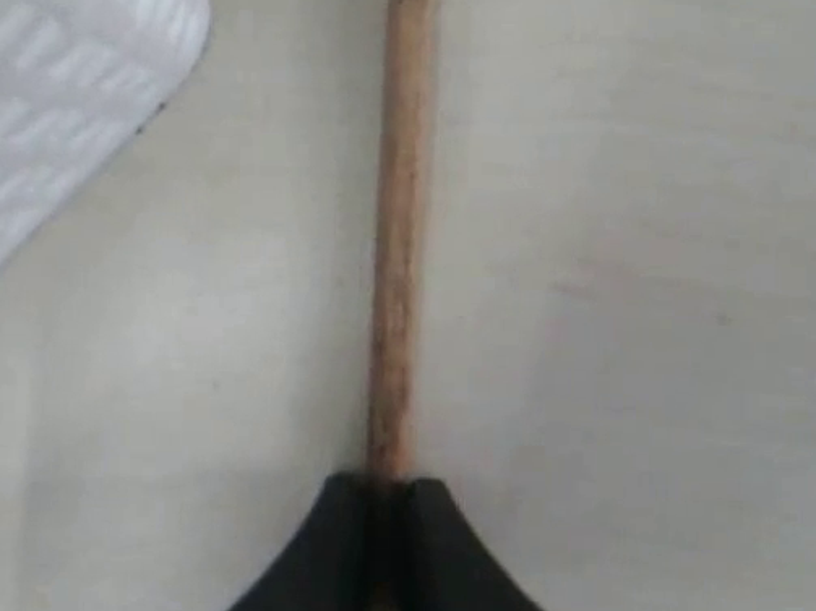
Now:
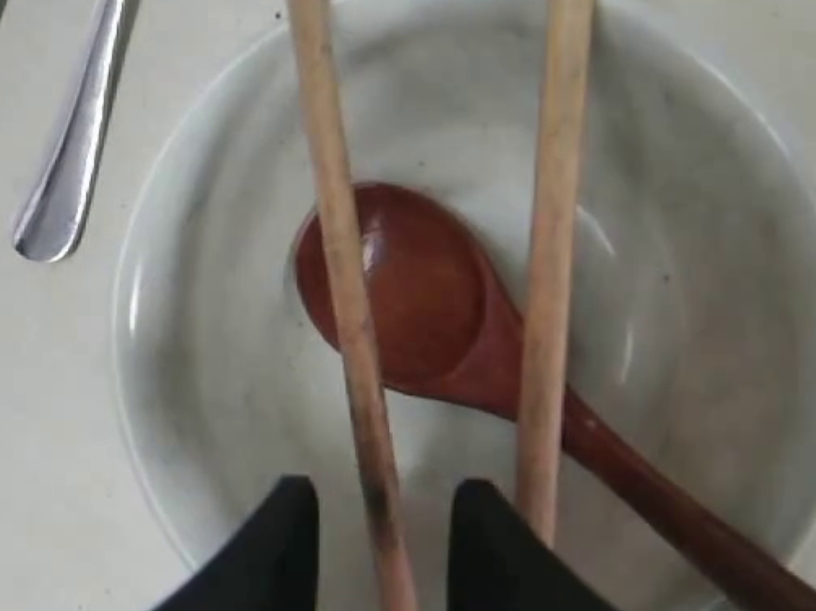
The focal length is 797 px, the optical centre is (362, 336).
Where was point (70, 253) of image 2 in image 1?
out of view
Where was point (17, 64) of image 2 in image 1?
out of view
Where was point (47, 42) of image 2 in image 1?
out of view
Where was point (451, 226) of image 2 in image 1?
out of view
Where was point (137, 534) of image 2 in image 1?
out of view
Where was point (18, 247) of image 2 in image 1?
out of view
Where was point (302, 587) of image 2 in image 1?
on the gripper
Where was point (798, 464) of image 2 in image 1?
out of view
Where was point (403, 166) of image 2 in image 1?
out of view
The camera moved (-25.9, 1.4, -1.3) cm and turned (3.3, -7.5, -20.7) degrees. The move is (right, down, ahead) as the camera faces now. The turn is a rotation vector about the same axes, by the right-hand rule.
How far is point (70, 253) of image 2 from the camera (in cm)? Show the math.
In image 1: out of view, so can't triangulate
Depth: about 21.4 cm
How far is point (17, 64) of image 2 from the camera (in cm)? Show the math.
In image 1: out of view, so can't triangulate
Depth: about 21.2 cm
